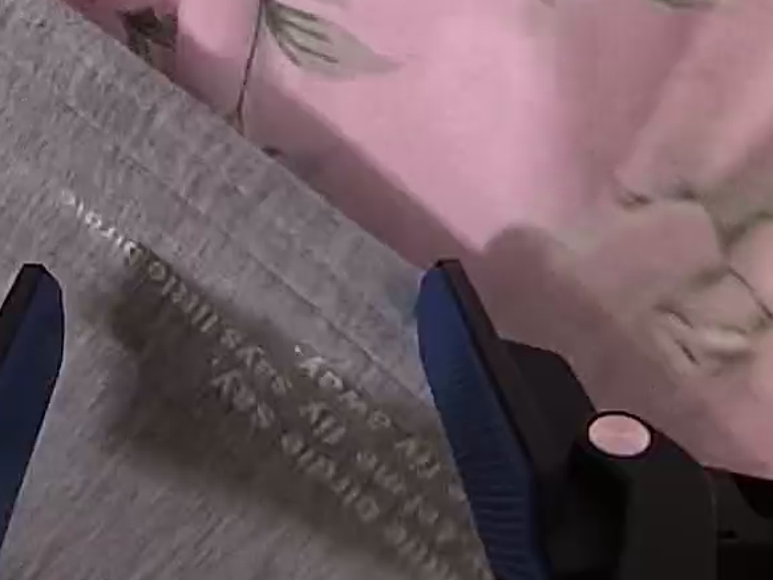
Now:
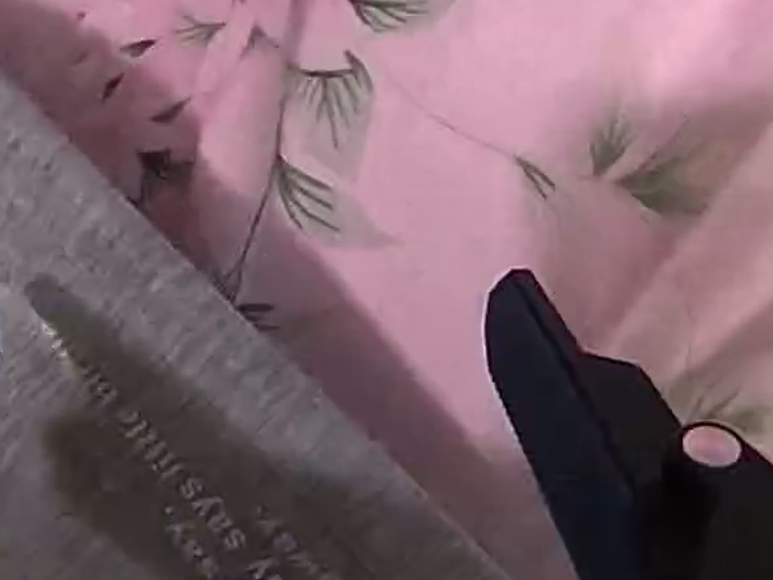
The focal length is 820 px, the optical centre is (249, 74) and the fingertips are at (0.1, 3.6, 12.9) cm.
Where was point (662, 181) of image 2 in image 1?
out of view
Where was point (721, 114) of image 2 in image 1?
out of view
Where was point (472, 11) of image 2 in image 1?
out of view
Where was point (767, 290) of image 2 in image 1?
out of view
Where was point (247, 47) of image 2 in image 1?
out of view
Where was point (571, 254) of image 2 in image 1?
[585, 56]
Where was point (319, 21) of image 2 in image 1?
out of view
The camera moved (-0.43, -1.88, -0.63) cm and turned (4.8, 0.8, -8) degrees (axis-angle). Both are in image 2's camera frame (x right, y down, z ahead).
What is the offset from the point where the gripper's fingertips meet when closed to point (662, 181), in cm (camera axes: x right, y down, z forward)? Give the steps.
Same point in image 1: out of view, so can't triangulate
Estimated depth ≈ 15.6 cm
Right of the camera ≈ 8.7 cm
Down from the camera ≈ 2.2 cm
From the fingertips = (right, down, depth) - fingertips = (8.7, 2.2, 15.6) - (0.1, 3.6, 12.9) = (8.6, -1.4, 2.7) cm
Would closing now pinch that exact spot? no
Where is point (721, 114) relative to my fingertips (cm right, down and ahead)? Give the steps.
Same point in image 1: out of view, so can't triangulate
Estimated depth ≈ 15.7 cm
Right of the camera ≈ 10.3 cm
Down from the camera ≈ 0.9 cm
From the fingertips = (right, down, depth) - fingertips = (10.3, 0.9, 15.7) - (0.1, 3.6, 12.9) = (10.2, -2.7, 2.8) cm
Would closing now pinch that exact spot? no
